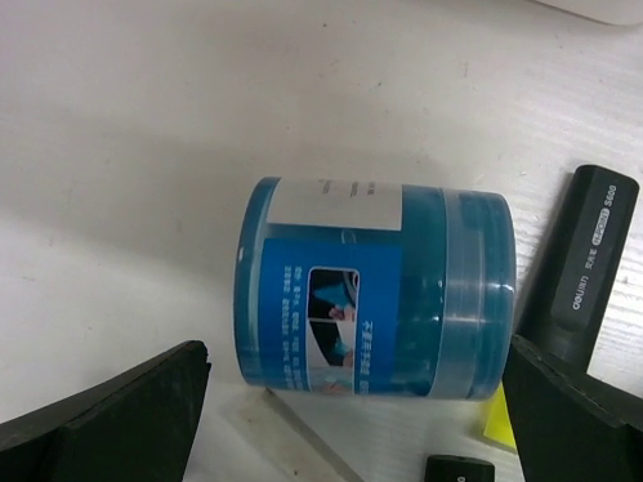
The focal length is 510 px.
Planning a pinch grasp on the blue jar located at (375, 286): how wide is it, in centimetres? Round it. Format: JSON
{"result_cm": 7}
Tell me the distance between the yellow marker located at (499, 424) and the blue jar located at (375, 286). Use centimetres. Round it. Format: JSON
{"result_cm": 8}
